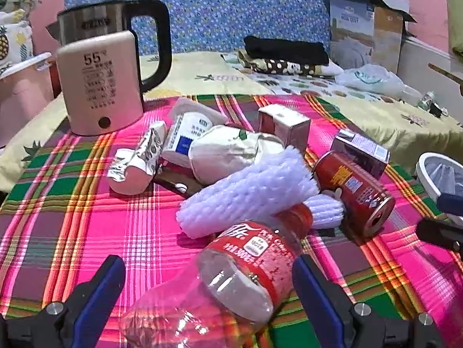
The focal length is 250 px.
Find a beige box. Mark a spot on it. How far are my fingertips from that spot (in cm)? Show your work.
Where the fingertips would meet: pixel (207, 255), depth: about 13.1 cm
Beige box: pixel (281, 121), depth: about 24.0 cm
Forward = object depth - fingertip depth = 24.0 - 13.1 = 10.9 cm
Right of the fingertips: about 7.6 cm
Down from the fingertips: about -10.6 cm
Straight-line distance = sqrt(forward^2 + right^2 + down^2) = sqrt(10.9^2 + 7.6^2 + (-10.6)^2) = 17.0 cm
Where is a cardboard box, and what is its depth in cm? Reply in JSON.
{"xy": [372, 157], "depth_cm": 22.9}
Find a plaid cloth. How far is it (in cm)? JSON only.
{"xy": [60, 221], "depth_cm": 22.0}
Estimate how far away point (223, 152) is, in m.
0.216
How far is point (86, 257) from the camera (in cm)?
19.1
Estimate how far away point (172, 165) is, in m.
0.282
